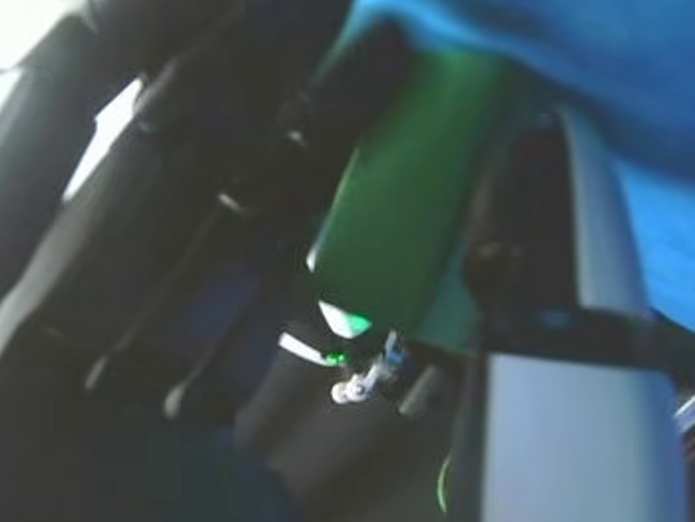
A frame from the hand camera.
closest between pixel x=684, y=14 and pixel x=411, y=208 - Pixel x=684, y=14
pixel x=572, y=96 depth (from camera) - 12.5 cm
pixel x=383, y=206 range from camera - 12.0 cm
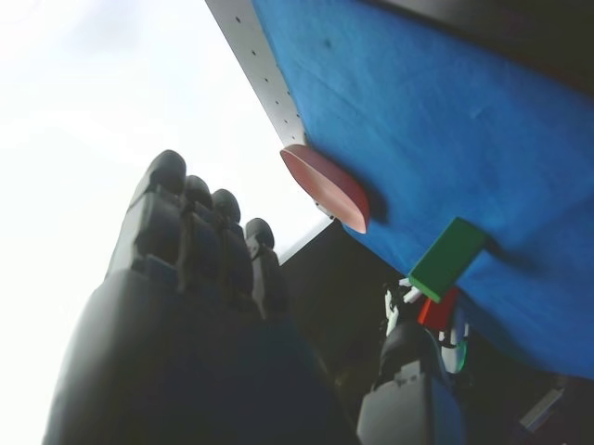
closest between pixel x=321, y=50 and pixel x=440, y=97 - Pixel x=440, y=97
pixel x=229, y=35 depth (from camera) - 22.4 cm
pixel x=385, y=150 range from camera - 21.4 cm
